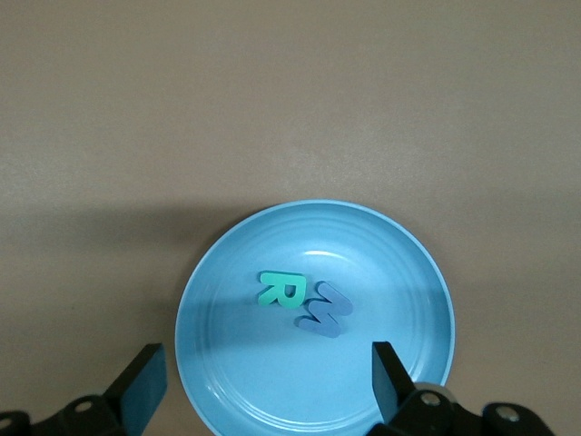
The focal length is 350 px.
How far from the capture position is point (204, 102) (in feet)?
0.842

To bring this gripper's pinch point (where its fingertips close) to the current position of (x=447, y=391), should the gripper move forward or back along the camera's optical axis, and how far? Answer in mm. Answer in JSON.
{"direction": "back", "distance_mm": 64}

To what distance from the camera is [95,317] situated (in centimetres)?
26.1

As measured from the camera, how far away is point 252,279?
260 millimetres

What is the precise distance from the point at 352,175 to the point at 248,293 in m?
0.118

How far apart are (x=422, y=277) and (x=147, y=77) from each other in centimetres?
24.8

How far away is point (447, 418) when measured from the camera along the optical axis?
96 mm

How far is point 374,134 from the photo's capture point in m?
0.265

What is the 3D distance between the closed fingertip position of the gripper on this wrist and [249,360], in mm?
112

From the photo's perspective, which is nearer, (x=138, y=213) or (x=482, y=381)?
(x=138, y=213)

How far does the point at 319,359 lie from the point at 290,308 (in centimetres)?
4.5

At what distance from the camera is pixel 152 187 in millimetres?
258

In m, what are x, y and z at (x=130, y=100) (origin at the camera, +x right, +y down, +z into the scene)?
(-0.118, -0.087, 0.253)

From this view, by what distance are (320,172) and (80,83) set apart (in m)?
0.186

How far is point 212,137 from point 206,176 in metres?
0.029

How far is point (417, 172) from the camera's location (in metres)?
0.268

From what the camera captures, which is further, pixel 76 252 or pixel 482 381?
pixel 482 381

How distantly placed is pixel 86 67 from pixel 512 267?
0.355 metres

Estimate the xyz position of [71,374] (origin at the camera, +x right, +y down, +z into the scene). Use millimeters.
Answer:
(-167, 117, 262)

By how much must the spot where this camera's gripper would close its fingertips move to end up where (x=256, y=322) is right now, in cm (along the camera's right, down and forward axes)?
(-1.6, 1.7, 9.9)

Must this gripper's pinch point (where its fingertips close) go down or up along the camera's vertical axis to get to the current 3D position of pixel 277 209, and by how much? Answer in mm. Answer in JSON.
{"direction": "up", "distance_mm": 67}

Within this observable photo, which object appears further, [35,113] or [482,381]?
[482,381]

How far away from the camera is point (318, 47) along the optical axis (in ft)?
0.849

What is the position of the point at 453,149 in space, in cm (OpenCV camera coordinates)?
(12.4, -5.4, 26.8)

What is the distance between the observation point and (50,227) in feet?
0.837
